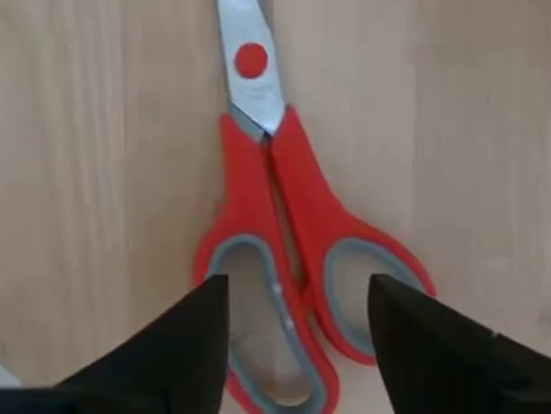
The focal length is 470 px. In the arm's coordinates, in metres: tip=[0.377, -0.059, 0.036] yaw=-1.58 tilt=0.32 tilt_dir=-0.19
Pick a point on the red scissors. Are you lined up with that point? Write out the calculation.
Red scissors: pixel (280, 259)
Spot straight below the gripper: (281, 268)
Error right in the image ≈ -0.001 m
Error up in the image ≈ 0.003 m
Image right, in the arm's axes = (cos(yaw), sin(yaw)) = (cos(-1.58), sin(-1.58)) = (-0.009, -1.000)
Image up, in the arm's axes = (-sin(yaw), cos(yaw)) = (1.000, -0.009)
Move = error right × image right + error up × image up = -0.001 × (-0.009, -1.000) + 0.003 × (1.000, -0.009) = (0.003, 0.001) m
Target = tip + move = (0.377, -0.059) + (0.003, 0.001) = (0.380, -0.058) m
Distance to move = √(0.003² + 0.001²) = 0.003 m
Lined up (within 0.02 m)? 0.003 < 0.02, so yes
